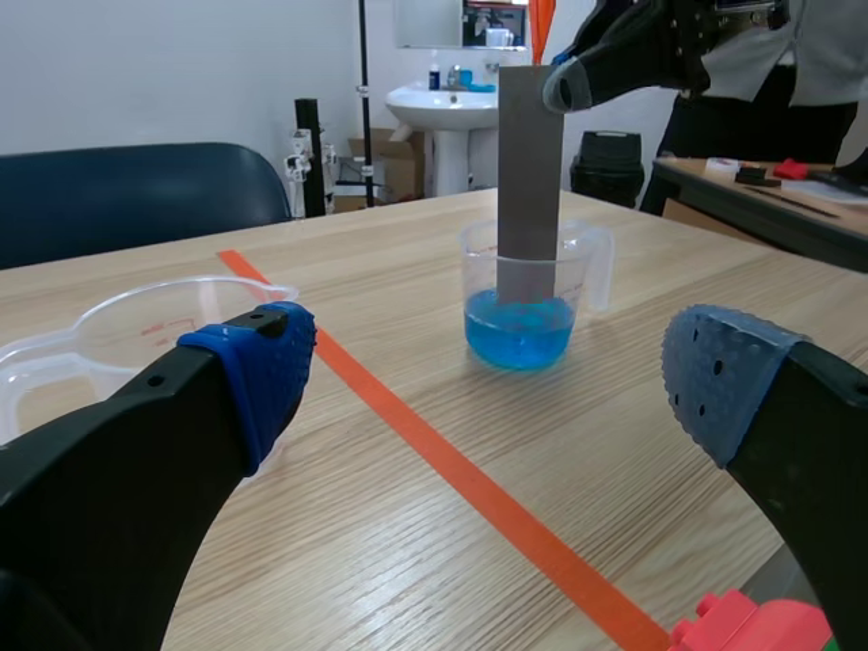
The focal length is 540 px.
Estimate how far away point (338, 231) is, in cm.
64.1
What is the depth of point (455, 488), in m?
0.273
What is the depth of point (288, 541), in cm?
24.0
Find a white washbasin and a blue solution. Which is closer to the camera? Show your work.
White washbasin: pixel (423, 109), depth ≈ 242.6 cm
Blue solution: pixel (513, 335), depth ≈ 35.6 cm
Compare the depths: 35.6 < 242.6
Answer: blue solution
